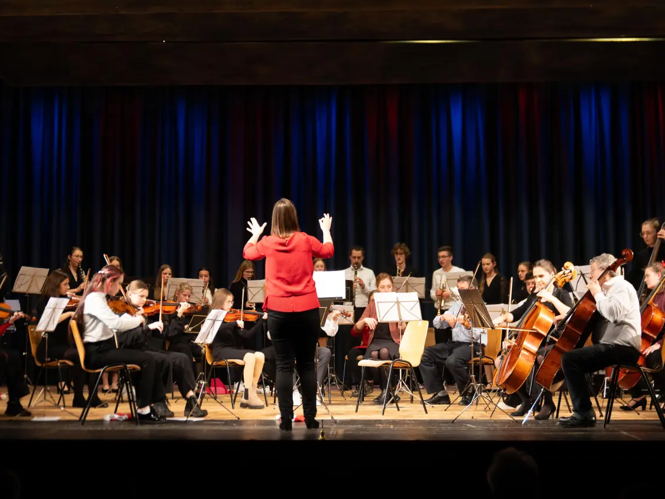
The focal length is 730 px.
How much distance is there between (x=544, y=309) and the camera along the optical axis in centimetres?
518

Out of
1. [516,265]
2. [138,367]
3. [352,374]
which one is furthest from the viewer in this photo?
[516,265]

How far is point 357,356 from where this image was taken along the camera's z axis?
7.83 metres

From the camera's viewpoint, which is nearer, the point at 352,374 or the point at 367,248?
the point at 352,374

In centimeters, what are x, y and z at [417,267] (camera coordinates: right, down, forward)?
(117, 24, 1005)

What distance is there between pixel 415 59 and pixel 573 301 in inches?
175

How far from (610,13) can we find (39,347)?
264 inches

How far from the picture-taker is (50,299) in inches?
229

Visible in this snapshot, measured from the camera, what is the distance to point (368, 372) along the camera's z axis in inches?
341

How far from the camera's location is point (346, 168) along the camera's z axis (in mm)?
10284

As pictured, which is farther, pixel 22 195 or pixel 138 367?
pixel 22 195

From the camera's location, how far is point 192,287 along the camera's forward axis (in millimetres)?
7621

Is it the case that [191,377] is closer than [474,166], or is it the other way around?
[191,377]

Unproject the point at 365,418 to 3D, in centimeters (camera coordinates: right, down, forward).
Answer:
(26, 131, 569)

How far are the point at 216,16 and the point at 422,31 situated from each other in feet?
7.64

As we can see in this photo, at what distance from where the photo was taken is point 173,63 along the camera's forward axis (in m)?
9.39

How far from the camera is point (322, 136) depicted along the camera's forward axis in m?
10.3

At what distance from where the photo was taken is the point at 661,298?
6.42 metres

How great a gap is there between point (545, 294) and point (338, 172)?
5551 millimetres

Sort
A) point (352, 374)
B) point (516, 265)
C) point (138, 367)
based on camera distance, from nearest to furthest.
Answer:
point (138, 367) → point (352, 374) → point (516, 265)

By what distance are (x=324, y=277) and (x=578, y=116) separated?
5.45 m

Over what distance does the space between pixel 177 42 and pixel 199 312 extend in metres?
3.39

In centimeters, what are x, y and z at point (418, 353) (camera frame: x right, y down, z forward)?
(76, 92, 645)
